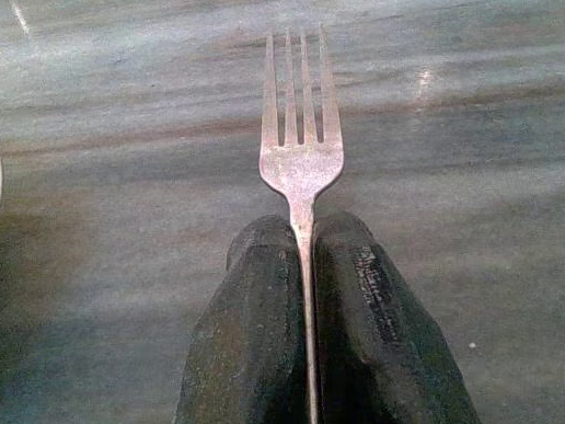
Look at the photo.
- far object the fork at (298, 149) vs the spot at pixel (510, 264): The fork at (298, 149).
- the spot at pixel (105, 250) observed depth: 125 mm.
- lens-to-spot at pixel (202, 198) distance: 133 mm.
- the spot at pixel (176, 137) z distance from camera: 160 mm.
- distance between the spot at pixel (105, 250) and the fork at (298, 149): 63 mm.
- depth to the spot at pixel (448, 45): 180 mm.
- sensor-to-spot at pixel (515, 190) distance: 118 mm.
